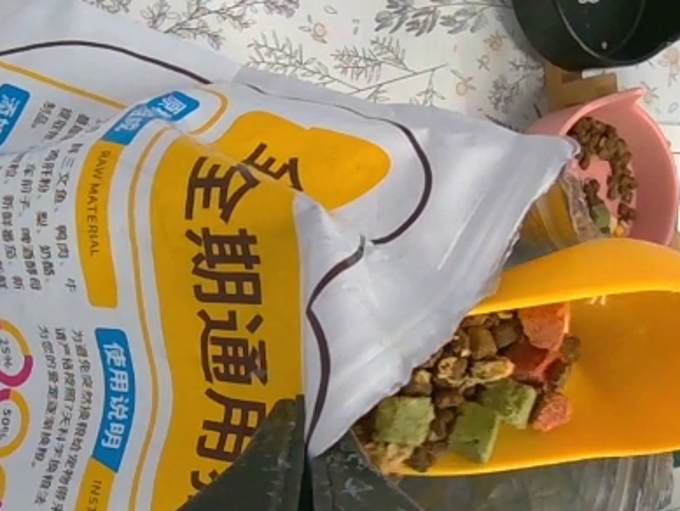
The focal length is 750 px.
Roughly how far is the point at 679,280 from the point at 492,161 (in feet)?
0.18

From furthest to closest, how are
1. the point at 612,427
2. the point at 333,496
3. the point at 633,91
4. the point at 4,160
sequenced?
the point at 633,91, the point at 612,427, the point at 4,160, the point at 333,496

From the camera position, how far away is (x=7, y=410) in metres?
0.19

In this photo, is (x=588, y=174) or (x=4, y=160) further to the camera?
(x=588, y=174)

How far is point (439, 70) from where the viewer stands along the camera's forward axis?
0.50 metres

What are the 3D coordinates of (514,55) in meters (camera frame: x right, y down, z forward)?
(0.118, -0.135, 0.527)

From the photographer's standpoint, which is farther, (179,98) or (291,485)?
(179,98)

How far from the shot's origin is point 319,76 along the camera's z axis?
45.6 cm

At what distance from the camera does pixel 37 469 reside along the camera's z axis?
0.589 ft

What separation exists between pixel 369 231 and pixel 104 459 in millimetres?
81

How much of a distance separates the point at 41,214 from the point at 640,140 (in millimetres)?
455

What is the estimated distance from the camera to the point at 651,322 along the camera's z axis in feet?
0.66

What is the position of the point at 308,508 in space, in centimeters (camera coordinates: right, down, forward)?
(-0.4, 3.4, 9.7)

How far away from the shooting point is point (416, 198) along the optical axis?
0.16 m

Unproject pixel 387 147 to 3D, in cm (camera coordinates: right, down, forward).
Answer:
(1.0, -2.2, 16.3)

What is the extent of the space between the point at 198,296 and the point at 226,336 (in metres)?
0.01

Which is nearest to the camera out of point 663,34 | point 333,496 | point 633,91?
point 333,496

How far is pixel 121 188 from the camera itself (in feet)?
0.55

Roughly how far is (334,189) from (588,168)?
409 mm

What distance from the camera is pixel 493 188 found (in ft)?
0.52

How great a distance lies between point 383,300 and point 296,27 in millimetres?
338

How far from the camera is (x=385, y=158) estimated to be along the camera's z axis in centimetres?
16.1

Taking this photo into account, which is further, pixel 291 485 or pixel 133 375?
pixel 133 375
